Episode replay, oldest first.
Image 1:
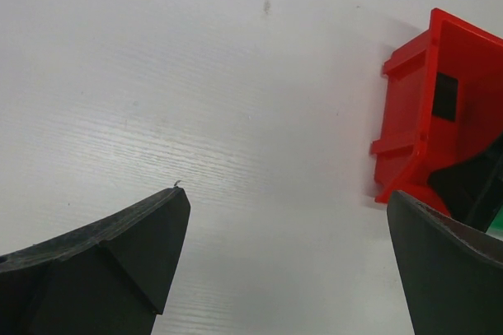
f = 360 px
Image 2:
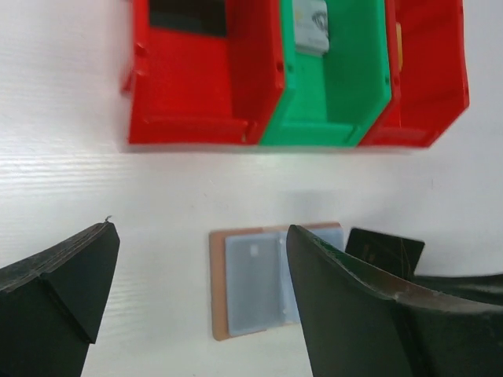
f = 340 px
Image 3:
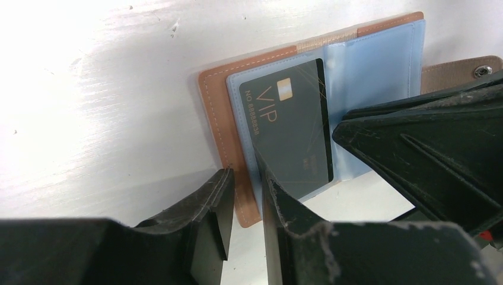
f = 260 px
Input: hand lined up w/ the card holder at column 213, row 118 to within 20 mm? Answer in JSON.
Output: {"result": false}
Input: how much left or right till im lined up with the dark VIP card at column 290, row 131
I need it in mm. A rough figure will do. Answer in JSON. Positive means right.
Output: {"right_mm": 26}
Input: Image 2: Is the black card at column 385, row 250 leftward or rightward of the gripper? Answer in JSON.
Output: {"result": "right"}
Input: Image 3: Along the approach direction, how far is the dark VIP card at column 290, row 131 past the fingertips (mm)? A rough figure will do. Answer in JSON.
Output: {"result_mm": 23}
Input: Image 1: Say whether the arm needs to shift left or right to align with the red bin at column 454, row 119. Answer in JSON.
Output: {"result": "right"}
